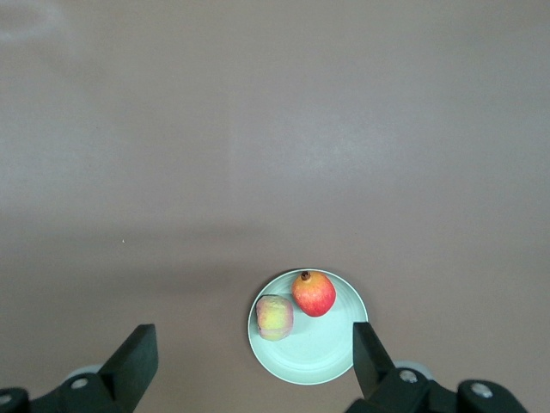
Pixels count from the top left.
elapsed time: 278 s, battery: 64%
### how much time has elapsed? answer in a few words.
278 seconds

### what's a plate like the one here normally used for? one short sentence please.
it's normally used for holding or serving food.

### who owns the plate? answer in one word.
unknown

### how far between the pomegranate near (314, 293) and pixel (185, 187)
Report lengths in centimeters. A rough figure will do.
Around 30 cm, point to point.

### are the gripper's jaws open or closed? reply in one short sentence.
the gripper's jaws are open.

